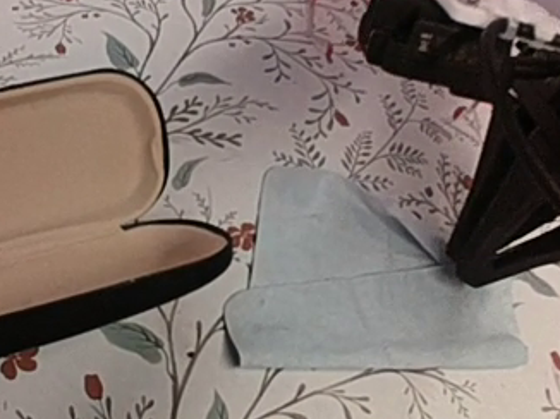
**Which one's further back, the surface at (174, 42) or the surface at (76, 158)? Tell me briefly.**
The surface at (174, 42) is further away.

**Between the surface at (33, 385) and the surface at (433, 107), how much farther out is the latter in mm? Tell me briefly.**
Roughly 170 millimetres.

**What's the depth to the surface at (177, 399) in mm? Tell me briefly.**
That's 195 millimetres.

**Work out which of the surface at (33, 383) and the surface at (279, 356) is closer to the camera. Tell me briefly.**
That would be the surface at (33, 383).

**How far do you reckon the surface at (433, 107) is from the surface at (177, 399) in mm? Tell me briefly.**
~240 millimetres

